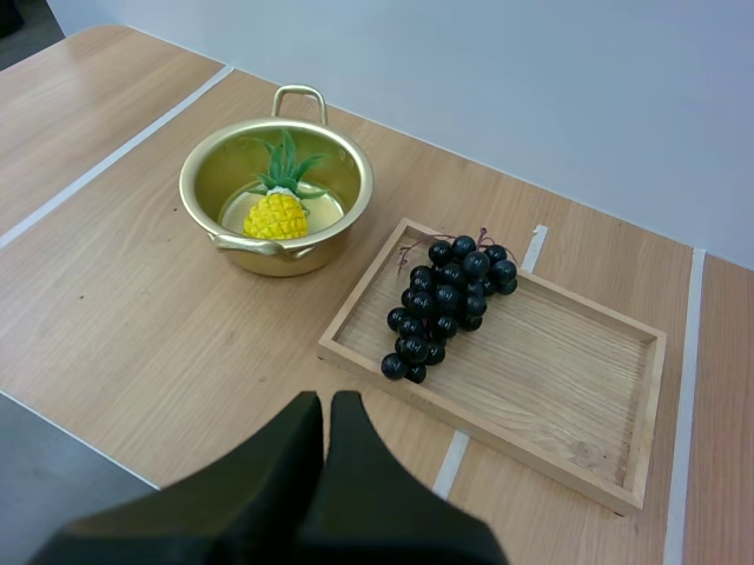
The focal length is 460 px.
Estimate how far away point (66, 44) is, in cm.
60.7
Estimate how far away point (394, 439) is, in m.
0.35
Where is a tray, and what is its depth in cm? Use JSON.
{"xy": [554, 385], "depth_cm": 38.0}
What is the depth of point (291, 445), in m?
0.08
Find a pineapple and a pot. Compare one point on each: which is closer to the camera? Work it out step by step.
Pineapple: at (276, 217), depth ≈ 39.4 cm
Pot: at (226, 161), depth ≈ 43.8 cm
Depths: 39.4 < 43.8
Closer: pineapple
